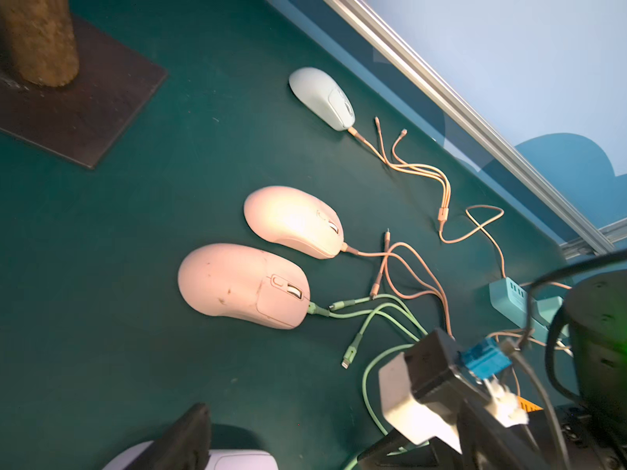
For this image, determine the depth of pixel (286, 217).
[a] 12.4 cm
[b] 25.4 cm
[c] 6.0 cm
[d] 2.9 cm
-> b
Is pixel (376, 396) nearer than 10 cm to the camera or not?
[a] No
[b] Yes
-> a
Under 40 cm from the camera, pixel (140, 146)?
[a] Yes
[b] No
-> a
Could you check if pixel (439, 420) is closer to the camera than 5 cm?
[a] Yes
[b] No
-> b
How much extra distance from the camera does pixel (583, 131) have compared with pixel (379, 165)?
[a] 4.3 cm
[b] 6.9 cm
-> b
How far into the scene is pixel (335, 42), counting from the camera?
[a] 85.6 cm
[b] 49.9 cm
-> b
